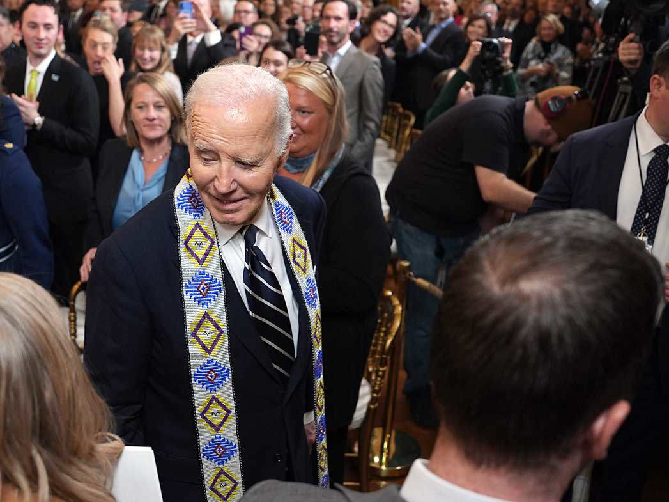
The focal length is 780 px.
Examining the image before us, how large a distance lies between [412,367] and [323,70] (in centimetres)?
170

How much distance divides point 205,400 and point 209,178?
0.44 metres

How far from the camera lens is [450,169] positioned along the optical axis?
10.7 feet

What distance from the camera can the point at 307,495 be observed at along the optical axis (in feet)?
2.83

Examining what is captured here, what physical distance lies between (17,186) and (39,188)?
86 millimetres

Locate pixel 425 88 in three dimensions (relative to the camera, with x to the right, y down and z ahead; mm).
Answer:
(795, -1426, 6912)

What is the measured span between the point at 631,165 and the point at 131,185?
1.70m

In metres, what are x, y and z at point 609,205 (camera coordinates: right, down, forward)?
(0.78, -0.13, 2.27)

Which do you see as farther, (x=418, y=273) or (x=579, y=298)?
(x=418, y=273)

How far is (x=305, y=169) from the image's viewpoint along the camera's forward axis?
7.15 ft

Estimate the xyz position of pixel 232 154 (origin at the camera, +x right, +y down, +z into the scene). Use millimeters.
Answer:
(-195, -185, 1491)

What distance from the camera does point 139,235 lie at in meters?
1.50

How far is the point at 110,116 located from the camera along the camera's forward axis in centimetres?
434

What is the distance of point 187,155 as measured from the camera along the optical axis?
2.93 meters

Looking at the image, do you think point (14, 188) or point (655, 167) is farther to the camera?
point (14, 188)

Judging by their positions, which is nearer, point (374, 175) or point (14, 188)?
point (14, 188)

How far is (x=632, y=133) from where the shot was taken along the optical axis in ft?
7.52

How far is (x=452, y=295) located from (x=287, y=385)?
0.85 metres

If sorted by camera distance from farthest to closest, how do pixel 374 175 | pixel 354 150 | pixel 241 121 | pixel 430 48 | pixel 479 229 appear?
pixel 430 48 → pixel 374 175 → pixel 354 150 → pixel 479 229 → pixel 241 121

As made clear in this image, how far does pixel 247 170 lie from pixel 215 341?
338 millimetres

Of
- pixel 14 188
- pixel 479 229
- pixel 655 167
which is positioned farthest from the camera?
pixel 479 229

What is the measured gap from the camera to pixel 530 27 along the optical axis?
721 cm

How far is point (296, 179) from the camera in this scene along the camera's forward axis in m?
2.17
